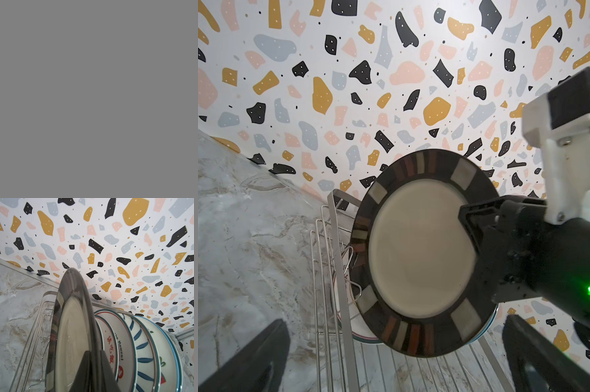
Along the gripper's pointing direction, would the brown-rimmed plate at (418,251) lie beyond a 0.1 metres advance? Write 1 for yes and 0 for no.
1
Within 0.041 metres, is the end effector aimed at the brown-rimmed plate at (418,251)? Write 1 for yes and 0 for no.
0
